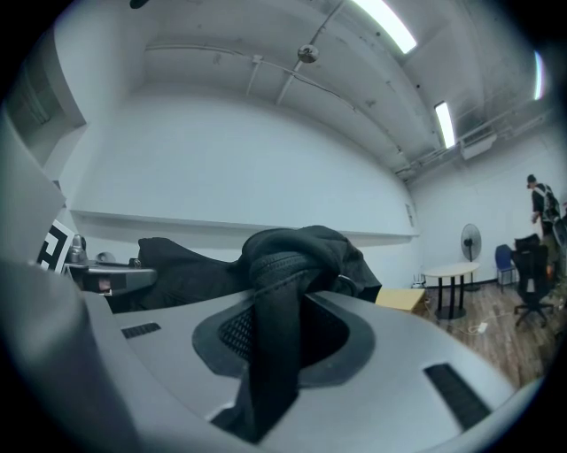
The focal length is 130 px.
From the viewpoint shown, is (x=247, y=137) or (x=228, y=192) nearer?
(x=228, y=192)

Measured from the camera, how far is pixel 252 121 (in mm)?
1083

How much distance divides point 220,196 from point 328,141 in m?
1.50

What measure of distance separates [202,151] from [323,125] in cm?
163.9

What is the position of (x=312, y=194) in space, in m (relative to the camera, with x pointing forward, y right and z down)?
(1.135, 0.234, -0.269)

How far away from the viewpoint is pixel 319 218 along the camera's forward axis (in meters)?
1.10

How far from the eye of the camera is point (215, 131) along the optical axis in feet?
2.96

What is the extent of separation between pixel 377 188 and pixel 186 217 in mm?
2343

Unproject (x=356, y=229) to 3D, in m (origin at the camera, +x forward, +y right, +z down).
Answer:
(1.281, 0.730, 0.046)

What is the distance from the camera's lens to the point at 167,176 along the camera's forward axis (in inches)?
26.82

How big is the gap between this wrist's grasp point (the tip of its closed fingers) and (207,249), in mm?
877

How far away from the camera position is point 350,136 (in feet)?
5.91

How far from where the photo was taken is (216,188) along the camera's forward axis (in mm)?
803

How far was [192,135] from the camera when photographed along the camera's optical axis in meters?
0.81

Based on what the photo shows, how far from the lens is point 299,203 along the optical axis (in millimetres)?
1047

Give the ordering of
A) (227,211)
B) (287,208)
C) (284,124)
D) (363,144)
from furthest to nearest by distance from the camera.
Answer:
(363,144) → (284,124) → (287,208) → (227,211)

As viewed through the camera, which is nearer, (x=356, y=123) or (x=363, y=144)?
(x=356, y=123)

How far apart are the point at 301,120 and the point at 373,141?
4.451 ft

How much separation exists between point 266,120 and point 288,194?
0.87 meters

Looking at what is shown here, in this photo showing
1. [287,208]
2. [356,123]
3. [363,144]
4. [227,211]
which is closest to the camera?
[227,211]

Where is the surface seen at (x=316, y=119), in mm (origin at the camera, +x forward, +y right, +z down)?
(1564, 438, -1472)

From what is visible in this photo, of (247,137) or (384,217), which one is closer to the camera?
(247,137)

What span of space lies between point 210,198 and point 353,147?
211.2cm

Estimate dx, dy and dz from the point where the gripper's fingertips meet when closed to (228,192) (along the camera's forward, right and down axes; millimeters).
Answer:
(722, -368, -268)

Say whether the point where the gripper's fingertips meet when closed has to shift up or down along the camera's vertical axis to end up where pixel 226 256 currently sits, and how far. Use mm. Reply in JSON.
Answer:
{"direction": "down", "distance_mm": 157}

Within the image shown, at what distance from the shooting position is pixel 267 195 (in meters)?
0.95

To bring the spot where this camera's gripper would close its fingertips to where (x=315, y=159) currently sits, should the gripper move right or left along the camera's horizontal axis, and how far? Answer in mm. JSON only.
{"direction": "right", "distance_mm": 323}
